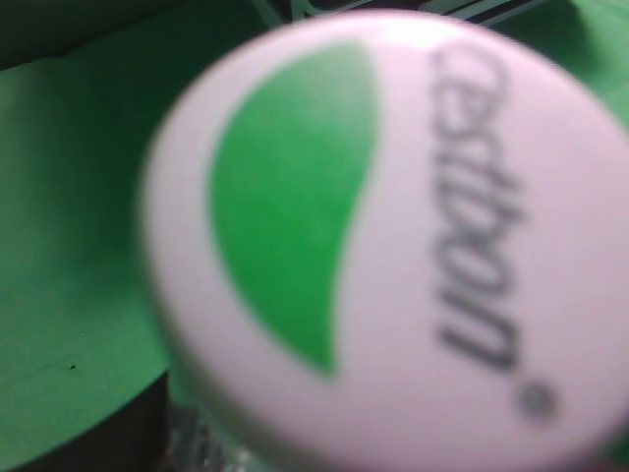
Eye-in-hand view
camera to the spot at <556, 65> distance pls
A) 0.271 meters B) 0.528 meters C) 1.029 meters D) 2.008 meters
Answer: B
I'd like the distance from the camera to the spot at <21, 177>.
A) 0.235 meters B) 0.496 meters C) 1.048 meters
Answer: B
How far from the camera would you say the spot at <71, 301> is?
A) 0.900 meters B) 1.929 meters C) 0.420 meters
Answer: C
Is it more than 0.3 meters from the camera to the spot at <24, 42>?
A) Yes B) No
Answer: A
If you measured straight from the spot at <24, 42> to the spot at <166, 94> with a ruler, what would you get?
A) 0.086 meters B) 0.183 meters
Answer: B
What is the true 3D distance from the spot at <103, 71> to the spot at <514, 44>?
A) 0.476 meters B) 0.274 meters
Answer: A
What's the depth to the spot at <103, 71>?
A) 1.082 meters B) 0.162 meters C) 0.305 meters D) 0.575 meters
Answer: D
